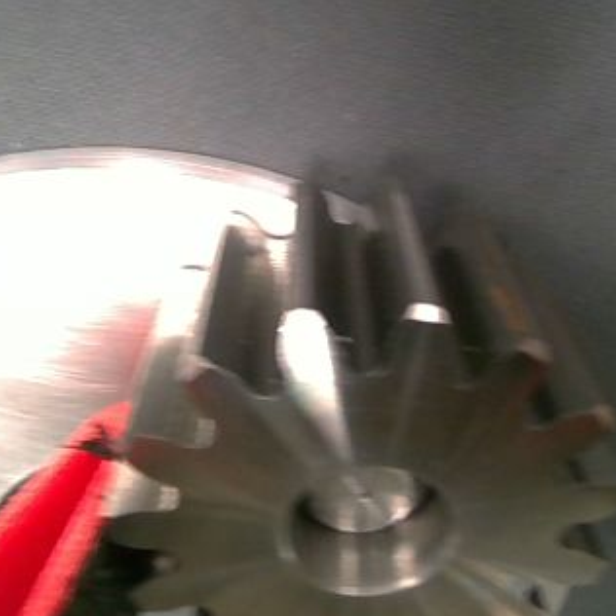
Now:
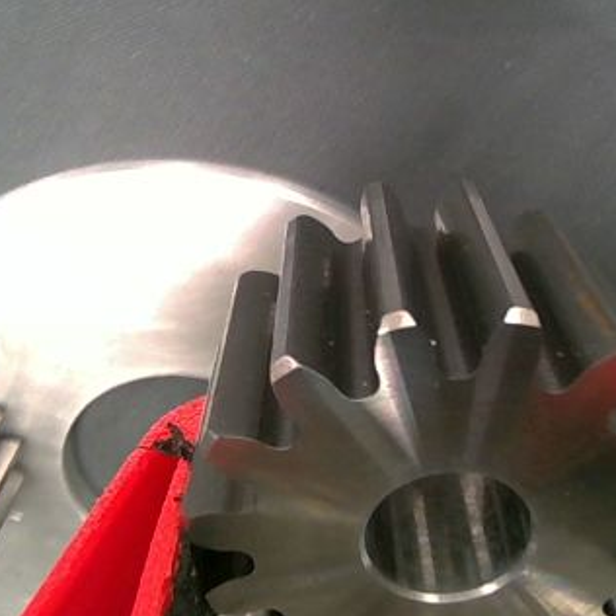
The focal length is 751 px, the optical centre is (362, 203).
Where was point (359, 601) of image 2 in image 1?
moved
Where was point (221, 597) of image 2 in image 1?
on the gripper
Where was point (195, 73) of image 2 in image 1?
[153, 7]
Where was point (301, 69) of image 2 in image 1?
[314, 0]
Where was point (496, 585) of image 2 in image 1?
moved
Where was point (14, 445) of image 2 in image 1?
out of view
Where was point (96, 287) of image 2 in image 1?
[14, 331]
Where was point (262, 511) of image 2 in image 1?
moved
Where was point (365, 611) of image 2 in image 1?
moved
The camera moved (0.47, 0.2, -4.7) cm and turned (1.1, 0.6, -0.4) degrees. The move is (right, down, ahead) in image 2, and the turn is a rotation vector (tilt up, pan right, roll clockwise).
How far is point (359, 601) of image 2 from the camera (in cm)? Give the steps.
Same point in image 1: it moved, so can't triangulate
Depth by eye ≈ 7.4 cm
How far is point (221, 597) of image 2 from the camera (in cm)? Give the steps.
Same point in image 1: it moves with the camera, so can't triangulate
Depth by eye ≈ 7.3 cm
